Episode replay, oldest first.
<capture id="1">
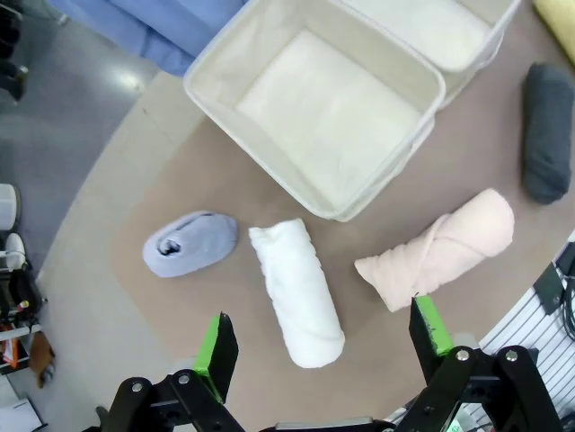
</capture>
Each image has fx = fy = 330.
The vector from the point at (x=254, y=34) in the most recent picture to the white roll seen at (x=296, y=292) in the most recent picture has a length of 38 centimetres.
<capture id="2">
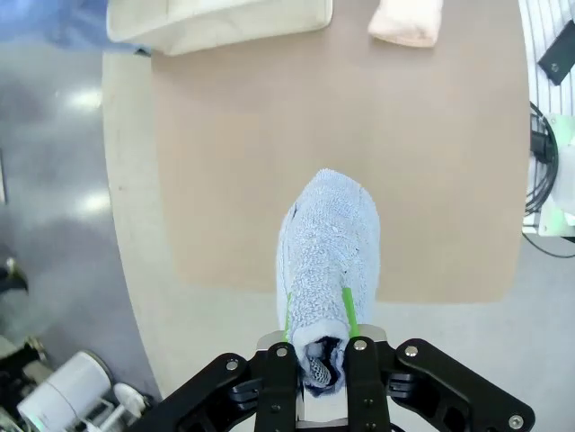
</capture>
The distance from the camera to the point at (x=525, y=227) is 52 centimetres.
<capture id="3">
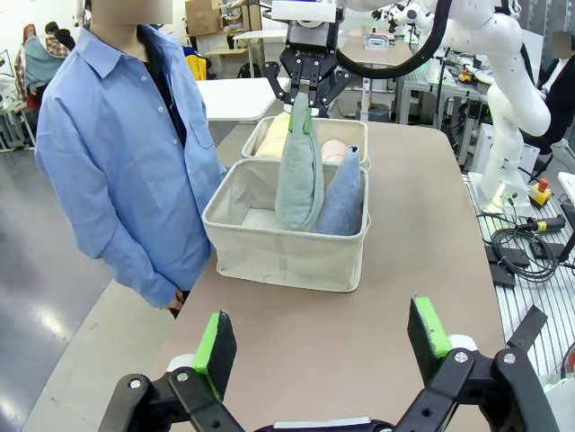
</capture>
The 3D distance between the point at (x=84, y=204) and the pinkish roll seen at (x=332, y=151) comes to 59 centimetres.
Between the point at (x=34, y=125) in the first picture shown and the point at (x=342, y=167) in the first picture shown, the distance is 278 centimetres.
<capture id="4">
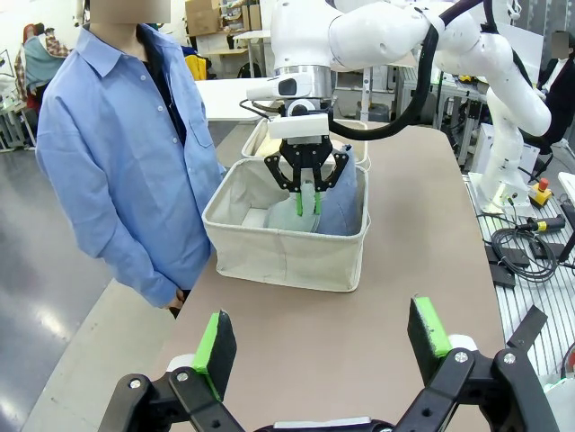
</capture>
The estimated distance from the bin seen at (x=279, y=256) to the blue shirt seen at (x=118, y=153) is 39 centimetres.
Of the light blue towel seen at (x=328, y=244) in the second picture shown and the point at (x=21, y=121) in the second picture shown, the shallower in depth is the light blue towel seen at (x=328, y=244) in the second picture shown.
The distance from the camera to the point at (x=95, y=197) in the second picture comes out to 174 centimetres.
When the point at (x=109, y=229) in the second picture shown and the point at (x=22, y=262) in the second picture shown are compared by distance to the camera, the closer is the point at (x=109, y=229) in the second picture shown.
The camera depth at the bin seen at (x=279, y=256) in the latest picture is 56 centimetres.
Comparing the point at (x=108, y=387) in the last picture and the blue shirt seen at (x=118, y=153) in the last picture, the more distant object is the point at (x=108, y=387) in the last picture.
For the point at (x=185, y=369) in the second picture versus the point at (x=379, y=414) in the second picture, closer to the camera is the point at (x=379, y=414) in the second picture.
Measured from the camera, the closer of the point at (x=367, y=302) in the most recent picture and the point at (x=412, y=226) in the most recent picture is the point at (x=367, y=302) in the most recent picture.
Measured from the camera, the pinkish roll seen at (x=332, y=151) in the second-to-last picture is 81 centimetres away.
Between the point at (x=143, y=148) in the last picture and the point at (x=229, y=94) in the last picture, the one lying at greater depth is the point at (x=229, y=94) in the last picture.
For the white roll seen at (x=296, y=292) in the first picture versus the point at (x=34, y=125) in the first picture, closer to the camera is the white roll seen at (x=296, y=292) in the first picture.
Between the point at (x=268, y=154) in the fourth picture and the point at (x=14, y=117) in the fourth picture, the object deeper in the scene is the point at (x=14, y=117) in the fourth picture.
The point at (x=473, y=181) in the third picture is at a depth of 107 centimetres.
